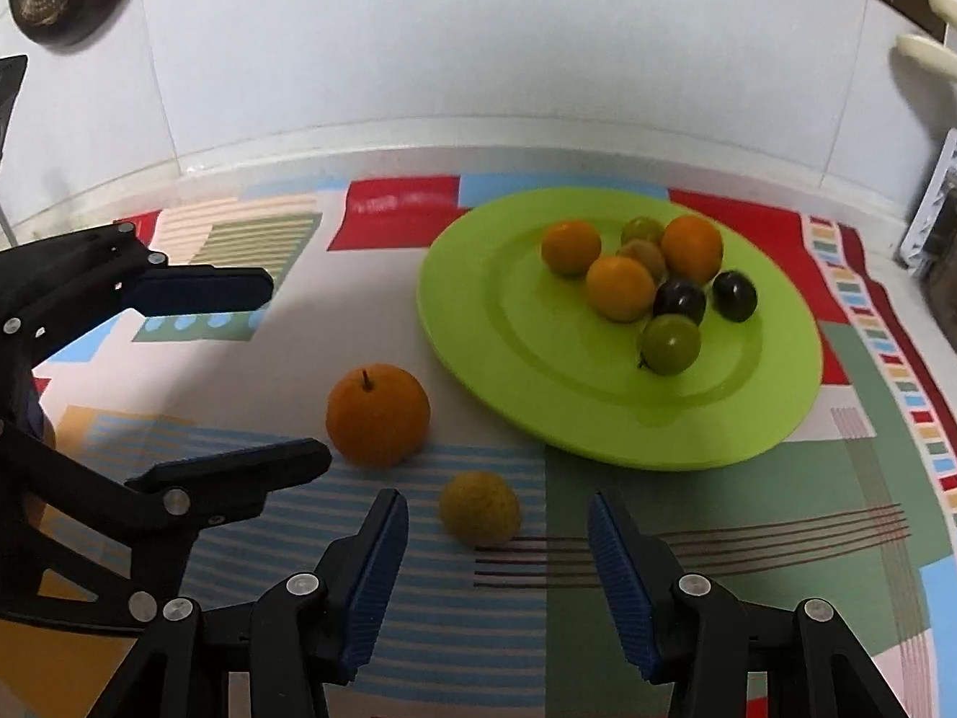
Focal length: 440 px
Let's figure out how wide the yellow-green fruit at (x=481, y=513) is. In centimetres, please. around 2.7 centimetres
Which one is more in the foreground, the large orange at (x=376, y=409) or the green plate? the large orange
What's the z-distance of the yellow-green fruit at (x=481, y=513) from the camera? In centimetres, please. around 13.7 centimetres
